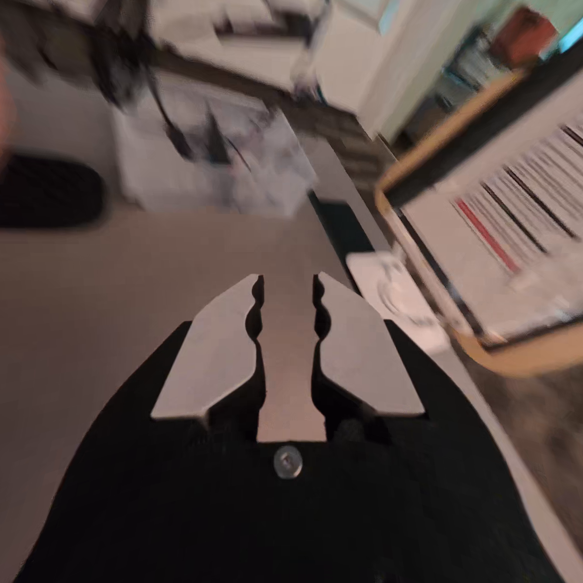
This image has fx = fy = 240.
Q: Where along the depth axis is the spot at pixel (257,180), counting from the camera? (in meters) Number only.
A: 0.393
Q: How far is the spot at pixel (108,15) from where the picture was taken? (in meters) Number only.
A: 0.164
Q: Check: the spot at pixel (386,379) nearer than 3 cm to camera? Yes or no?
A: no
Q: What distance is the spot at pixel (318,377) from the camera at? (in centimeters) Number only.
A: 7.3
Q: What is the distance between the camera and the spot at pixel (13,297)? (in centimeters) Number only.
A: 26.9
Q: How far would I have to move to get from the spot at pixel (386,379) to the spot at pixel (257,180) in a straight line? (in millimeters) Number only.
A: 389
